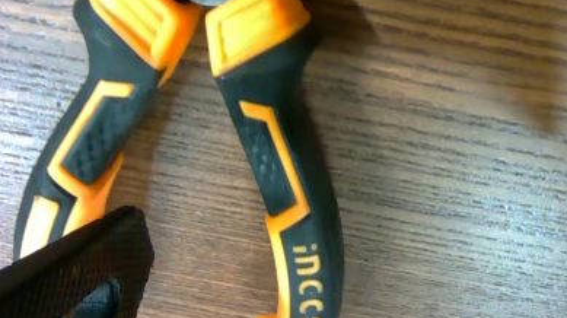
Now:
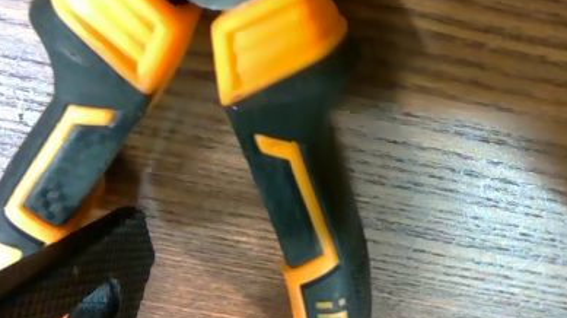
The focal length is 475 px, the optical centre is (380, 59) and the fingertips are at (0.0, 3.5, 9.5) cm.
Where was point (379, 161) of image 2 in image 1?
[348, 136]
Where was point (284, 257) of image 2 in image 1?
[267, 209]
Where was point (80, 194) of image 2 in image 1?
[105, 156]
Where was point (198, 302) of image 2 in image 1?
[200, 270]
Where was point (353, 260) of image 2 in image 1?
[323, 211]
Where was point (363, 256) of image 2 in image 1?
[333, 212]
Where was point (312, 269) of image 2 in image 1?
[288, 217]
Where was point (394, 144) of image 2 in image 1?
[359, 122]
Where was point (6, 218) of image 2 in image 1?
[48, 175]
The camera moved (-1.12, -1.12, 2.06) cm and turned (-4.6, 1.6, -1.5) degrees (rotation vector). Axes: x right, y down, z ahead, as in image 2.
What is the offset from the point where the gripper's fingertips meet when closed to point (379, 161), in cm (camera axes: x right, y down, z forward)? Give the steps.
In image 1: (348, 136)
Lens distortion: small
With the camera's turn undone = (348, 136) rotated by (4.6, -1.6, 1.5) degrees = (334, 96)
Disparity in y = 96 - 161 = -65 px
Pixels from centre = 96 - 59 = 37 px
Depth = (focal length * move down - pixels from centre * move ahead) / disparity = (475 * (-1.12) - 37 * 2.06) / (-65) = (-532 - 76.22) / (-65) = -608.22 / (-65) = 9.4 cm
Right of the camera = (x - centre x) * depth / focal length = (379 - 380) * 9.4 / 475 = 0.0 cm
Down from the camera = (y - centre y) * depth / focal length = (161 - 59) * 9.4 / 475 = 2.0 cm
From the fingertips = (right, down, depth) - fingertips = (0.0, 2.0, 9.4) - (0.0, 3.5, 9.5) = (0.0, -1.5, -0.1) cm
Is that point where the fingertips would close? maybe
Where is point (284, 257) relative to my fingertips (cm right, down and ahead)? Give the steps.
In image 1: (267, 209)
Lens distortion: small
With the camera's turn undone = (267, 209) rotated by (4.6, -1.6, 1.5) degrees = (252, 166)
Disparity in y = 166 - 257 = -91 px
Pixels from centre = 166 - 59 = 107 px
Depth = (focal length * move down - pixels from centre * move ahead) / disparity = (475 * (-1.12) - 107 * 2.06) / (-91) = (-532 - 220.42) / (-91) = -752.42 / (-91) = 8.3 cm
Right of the camera = (x - centre x) * depth / focal length = (284 - 380) * 8.3 / 475 = -1.7 cm
Down from the camera = (y - centre y) * depth / focal length = (257 - 59) * 8.3 / 475 = 3.5 cm
From the fingertips = (right, down, depth) - fingertips = (-1.7, 3.5, 8.3) - (0.0, 3.5, 9.5) = (-1.7, 0.0, -1.2) cm
Is that point where the fingertips would close? yes
